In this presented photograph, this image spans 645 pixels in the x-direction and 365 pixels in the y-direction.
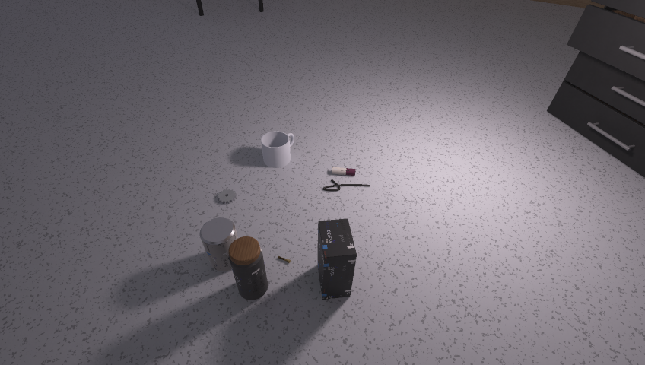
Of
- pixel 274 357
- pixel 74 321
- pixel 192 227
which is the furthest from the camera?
pixel 192 227

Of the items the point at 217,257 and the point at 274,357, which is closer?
the point at 274,357

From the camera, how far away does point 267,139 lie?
3.385 feet

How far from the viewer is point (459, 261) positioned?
0.785 m

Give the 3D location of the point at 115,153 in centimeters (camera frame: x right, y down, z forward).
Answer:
(-66.5, -9.2, 105.3)

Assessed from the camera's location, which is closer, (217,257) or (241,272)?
(241,272)

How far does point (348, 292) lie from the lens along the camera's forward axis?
27.52 inches

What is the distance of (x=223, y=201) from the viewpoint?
0.901m

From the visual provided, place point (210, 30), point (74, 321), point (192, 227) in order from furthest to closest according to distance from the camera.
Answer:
1. point (210, 30)
2. point (192, 227)
3. point (74, 321)

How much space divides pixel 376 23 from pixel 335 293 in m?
1.833

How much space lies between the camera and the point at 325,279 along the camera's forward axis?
650 millimetres

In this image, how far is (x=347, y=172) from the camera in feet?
3.243

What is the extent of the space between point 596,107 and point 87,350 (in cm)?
156.9

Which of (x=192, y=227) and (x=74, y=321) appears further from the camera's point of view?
(x=192, y=227)

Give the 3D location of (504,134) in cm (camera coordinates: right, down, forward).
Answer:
(65.4, -17.1, 117.7)

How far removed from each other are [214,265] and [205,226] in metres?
0.097

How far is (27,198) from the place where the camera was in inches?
35.64

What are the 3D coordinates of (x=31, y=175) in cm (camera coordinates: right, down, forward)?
(-86.3, -2.1, 97.2)

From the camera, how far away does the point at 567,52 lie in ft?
5.750

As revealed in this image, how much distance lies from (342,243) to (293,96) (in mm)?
882

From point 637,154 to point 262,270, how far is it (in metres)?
1.187

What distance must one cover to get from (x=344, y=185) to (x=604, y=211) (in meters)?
0.726

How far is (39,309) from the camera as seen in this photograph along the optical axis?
67.8 cm
